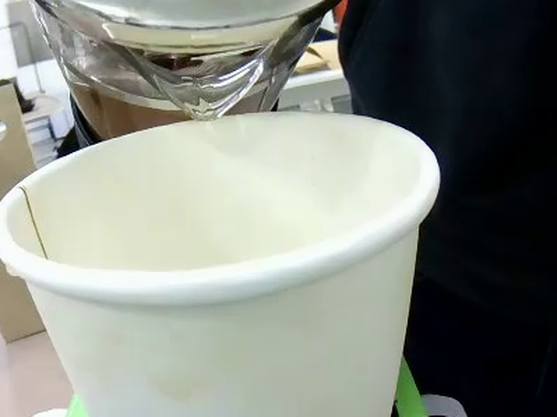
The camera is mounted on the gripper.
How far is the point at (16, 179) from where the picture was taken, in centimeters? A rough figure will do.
46
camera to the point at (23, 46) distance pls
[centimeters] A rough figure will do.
532
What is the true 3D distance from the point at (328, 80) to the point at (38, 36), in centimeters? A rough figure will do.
510
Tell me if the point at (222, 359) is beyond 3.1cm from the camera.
Yep.
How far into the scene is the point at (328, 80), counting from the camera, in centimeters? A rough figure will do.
163
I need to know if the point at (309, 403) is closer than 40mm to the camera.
Nope.
